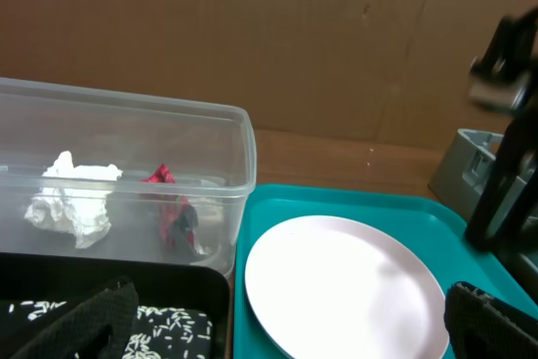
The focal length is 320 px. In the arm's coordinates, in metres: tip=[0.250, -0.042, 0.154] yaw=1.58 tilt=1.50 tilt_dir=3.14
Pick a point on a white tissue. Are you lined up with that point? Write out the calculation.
White tissue: at (67, 209)
Where the gripper would land if it went straight down: below the picture
Gap right in the picture ≈ -0.152 m
Gap up in the picture ≈ 0.128 m
Picture right, in the arm's axes = (cos(yaw), sin(yaw)) = (cos(1.58), sin(1.58)) = (-0.009, 1.000)
Picture up, in the arm's axes = (-sin(yaw), cos(yaw)) = (-1.000, -0.009)
Move = gap right × picture right + gap up × picture up = -0.152 × (-0.009, 1.000) + 0.128 × (-1.000, -0.009) = (-0.127, -0.153) m
Target = tip + move = (0.250, -0.042) + (-0.127, -0.153) = (0.123, -0.195) m
Length of the move = √((-0.127)² + (-0.153)²) = 0.199 m
Lined up (within 0.02 m)? 0.199 ≥ 0.02, so no
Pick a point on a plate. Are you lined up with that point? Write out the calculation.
Plate: at (346, 297)
Where the gripper would land if it went straight down: below the picture
Gap right in the picture ≈ 0.081 m
Gap up in the picture ≈ 0.137 m
Picture right, in the arm's axes = (cos(yaw), sin(yaw)) = (cos(1.58), sin(1.58)) = (-0.009, 1.000)
Picture up, in the arm's axes = (-sin(yaw), cos(yaw)) = (-1.000, -0.009)
Move = gap right × picture right + gap up × picture up = 0.081 × (-0.009, 1.000) + 0.137 × (-1.000, -0.009) = (-0.138, 0.080) m
Target = tip + move = (0.250, -0.042) + (-0.138, 0.080) = (0.112, 0.038) m
Length of the move = √((-0.138)² + 0.080²) = 0.160 m
Lined up (within 0.02 m)? 0.160 ≥ 0.02, so no
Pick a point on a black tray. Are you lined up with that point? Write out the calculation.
Black tray: at (18, 277)
Where the gripper would land if it went straight down: below the picture
Gap right in the picture ≈ -0.177 m
Gap up in the picture ≈ 0.102 m
Picture right, in the arm's axes = (cos(yaw), sin(yaw)) = (cos(1.58), sin(1.58)) = (-0.009, 1.000)
Picture up, in the arm's axes = (-sin(yaw), cos(yaw)) = (-1.000, -0.009)
Move = gap right × picture right + gap up × picture up = -0.177 × (-0.009, 1.000) + 0.102 × (-1.000, -0.009) = (-0.100, -0.178) m
Target = tip + move = (0.250, -0.042) + (-0.100, -0.178) = (0.150, -0.220) m
Length of the move = √((-0.100)² + (-0.178)²) = 0.204 m
Lined up (within 0.02 m)? 0.204 ≥ 0.02, so no
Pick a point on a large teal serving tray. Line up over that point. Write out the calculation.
Large teal serving tray: at (412, 218)
Where the gripper would land if it went straight down: below the picture
Gap right in the picture ≈ 0.199 m
Gap up in the picture ≈ 0.291 m
Picture right, in the arm's axes = (cos(yaw), sin(yaw)) = (cos(1.58), sin(1.58)) = (-0.009, 1.000)
Picture up, in the arm's axes = (-sin(yaw), cos(yaw)) = (-1.000, -0.009)
Move = gap right × picture right + gap up × picture up = 0.199 × (-0.009, 1.000) + 0.291 × (-1.000, -0.009) = (-0.293, 0.196) m
Target = tip + move = (0.250, -0.042) + (-0.293, 0.196) = (-0.043, 0.154) m
Length of the move = √((-0.293)² + 0.196²) = 0.353 m
Lined up before the move (within 0.02 m)? 0.353 ≥ 0.02, so no
